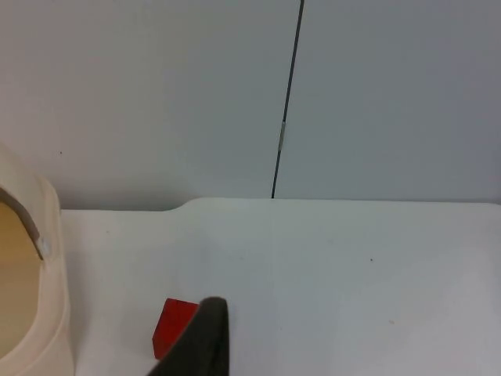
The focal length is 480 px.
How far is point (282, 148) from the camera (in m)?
0.656
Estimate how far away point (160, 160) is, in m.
0.662
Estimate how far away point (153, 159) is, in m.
0.659
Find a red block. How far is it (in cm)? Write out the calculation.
Location: (178, 312)
Opposite edges: (155, 357), (183, 301)
Size in the image = √((183 - 155)² + (357 - 301)²) = 63 px
Real size ≈ 7.0 cm
Distance from the camera = focal length · real size / size in the image = 480 · 7.0 / 63 = 53.3 cm
